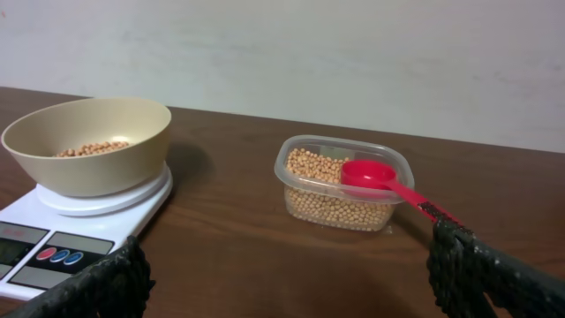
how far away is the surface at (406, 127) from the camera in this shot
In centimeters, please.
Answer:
60
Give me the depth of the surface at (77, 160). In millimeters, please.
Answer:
264
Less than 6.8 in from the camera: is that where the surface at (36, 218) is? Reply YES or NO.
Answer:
NO
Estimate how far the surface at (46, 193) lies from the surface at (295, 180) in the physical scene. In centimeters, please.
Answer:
28
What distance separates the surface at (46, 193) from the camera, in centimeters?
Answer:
31
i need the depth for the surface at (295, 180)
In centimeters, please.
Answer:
31
